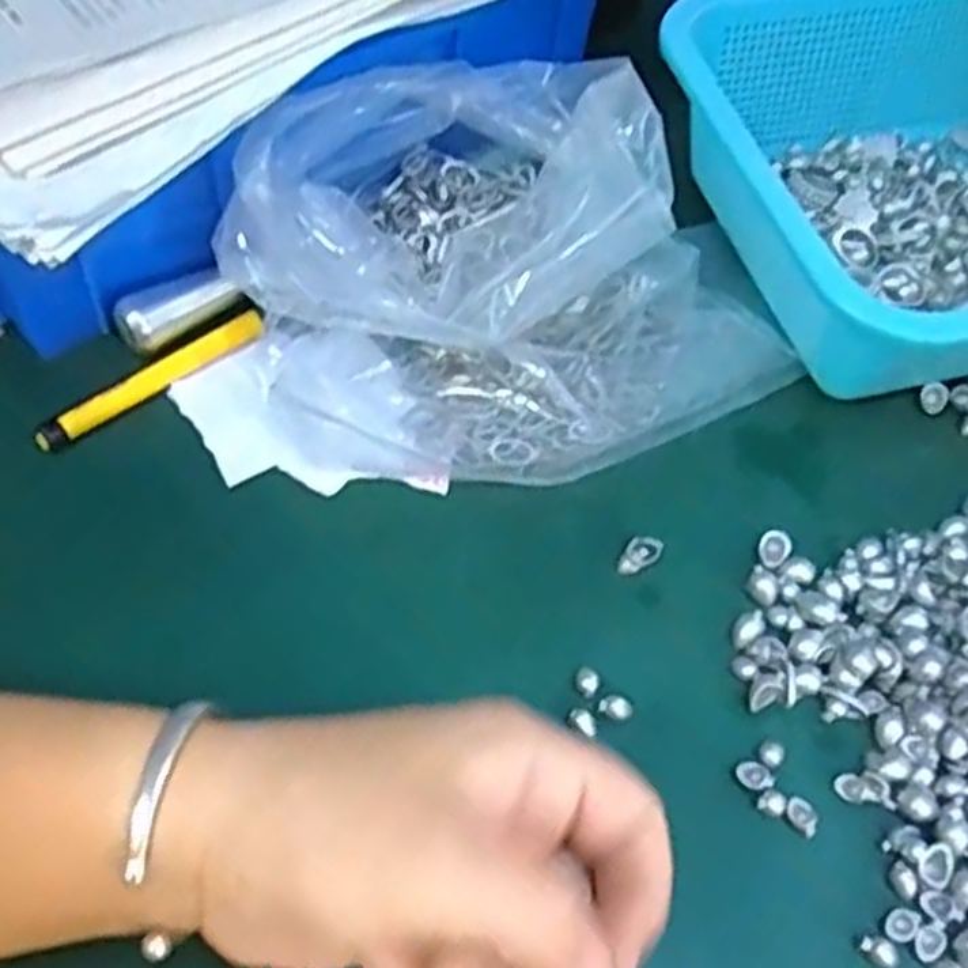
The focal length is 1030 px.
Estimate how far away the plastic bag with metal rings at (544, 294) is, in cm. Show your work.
Edges: (275, 368), (801, 365)
True size ≈ 18.9 cm
Apparent size = √((801 − 275)² + (368 − 365)²) = 526 px
Distance = focal length × true size ÷ apparent size = 1030 × 18.9 ÷ 526 = 37.0 cm
